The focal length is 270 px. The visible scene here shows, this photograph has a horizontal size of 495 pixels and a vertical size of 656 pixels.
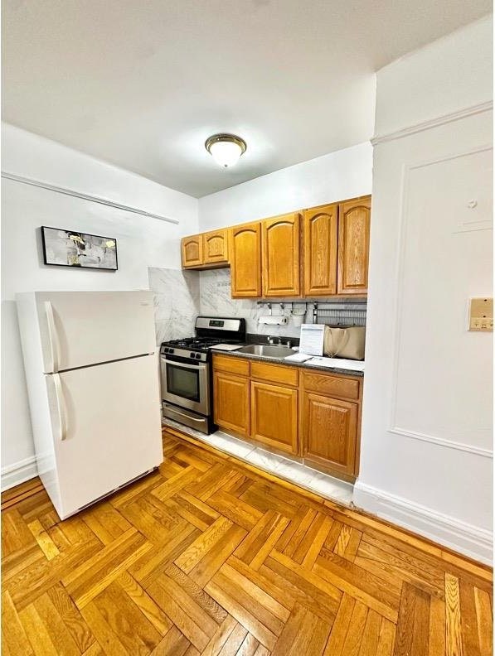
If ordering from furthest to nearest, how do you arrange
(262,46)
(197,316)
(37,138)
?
1. (197,316)
2. (37,138)
3. (262,46)

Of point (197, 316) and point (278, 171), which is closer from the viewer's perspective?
point (278, 171)

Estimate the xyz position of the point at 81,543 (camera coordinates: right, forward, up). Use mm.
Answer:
(-953, 1537, -1242)

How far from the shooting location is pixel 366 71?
152cm

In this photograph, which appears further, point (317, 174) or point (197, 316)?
point (197, 316)

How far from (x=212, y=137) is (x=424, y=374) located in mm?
2240

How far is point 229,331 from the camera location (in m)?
3.15

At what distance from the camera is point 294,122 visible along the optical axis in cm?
194

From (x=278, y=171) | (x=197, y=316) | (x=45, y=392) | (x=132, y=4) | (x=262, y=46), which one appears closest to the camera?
(x=132, y=4)

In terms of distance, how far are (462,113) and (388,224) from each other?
55cm

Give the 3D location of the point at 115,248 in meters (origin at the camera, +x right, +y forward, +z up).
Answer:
(-1.27, 2.57, 0.77)

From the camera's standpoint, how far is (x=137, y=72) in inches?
58.3

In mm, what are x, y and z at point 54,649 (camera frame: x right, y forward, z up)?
(-765, 1059, -1276)

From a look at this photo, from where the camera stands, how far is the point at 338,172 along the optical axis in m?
2.33

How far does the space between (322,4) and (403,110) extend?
0.64 meters

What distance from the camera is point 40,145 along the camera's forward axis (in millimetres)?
2059

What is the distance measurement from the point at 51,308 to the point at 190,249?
1.82 metres

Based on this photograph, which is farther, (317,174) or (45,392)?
(317,174)

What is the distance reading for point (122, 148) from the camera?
2.25 meters

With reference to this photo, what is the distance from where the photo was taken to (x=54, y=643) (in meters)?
1.08

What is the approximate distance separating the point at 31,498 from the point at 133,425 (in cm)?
86

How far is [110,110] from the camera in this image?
5.85ft

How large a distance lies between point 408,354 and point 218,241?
2.08 m
